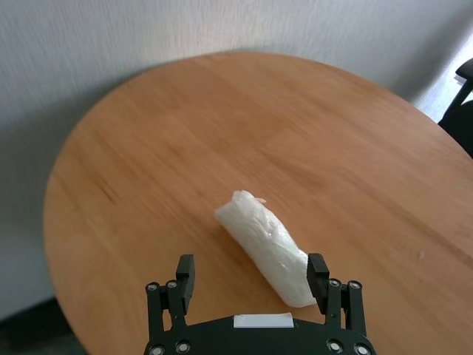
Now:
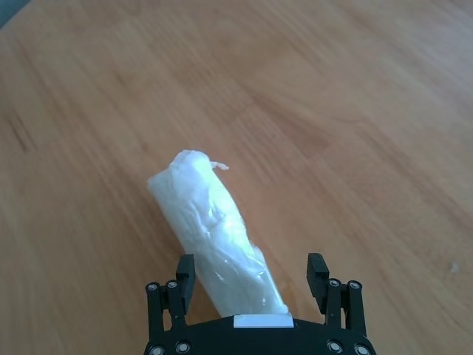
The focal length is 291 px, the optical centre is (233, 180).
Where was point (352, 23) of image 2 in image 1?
[321, 110]
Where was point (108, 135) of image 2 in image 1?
[172, 188]
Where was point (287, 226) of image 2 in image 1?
[309, 238]
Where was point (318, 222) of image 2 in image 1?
[329, 234]
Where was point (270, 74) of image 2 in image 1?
[276, 143]
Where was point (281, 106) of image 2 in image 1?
[287, 163]
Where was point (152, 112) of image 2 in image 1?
[200, 171]
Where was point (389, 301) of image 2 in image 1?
[387, 280]
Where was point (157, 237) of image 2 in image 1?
[222, 253]
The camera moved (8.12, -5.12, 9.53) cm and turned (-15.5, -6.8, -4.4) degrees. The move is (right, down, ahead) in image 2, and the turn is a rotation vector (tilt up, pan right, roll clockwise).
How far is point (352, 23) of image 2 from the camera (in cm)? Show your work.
In image 1: (321, 110)
Lens distortion: small
With the camera's turn undone = (321, 110) rotated by (15.5, 6.8, 4.4) degrees = (382, 22)
Parallax in x = 382 - 352 = 30 px
Pixels from centre = 382 - 233 = 149 px
Depth = (focal length * move right - pixels from centre * move ahead) / parallax = (291 * 8.12 - 149 * 9.53) / 30 = (2362.92 - 1419.97) / 30 = 942.95 / 30 = 31.4 cm
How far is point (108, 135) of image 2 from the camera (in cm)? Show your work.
In image 1: (172, 188)
Lens distortion: small
With the camera's turn undone = (172, 188) rotated by (15.5, 6.8, 4.4) degrees = (209, 105)
Parallax in x = 209 - 108 = 101 px
Pixels from centre = 209 - 233 = -24 px
Depth = (focal length * move right - pixels from centre * move ahead) / parallax = (291 * 8.12 - (-24) * 9.53) / 101 = (2362.92 - (-228.72)) / 101 = 2591.64 / 101 = 25.7 cm
